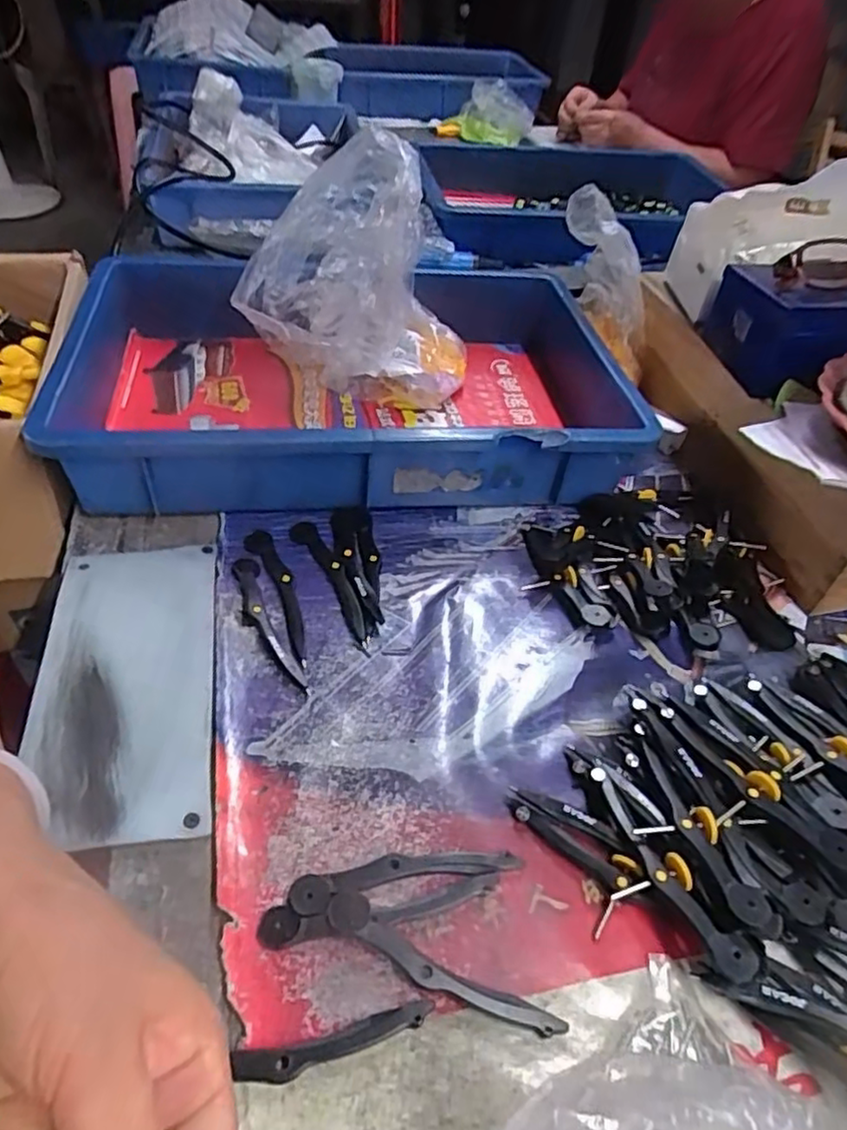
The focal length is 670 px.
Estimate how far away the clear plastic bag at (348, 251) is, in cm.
59.0
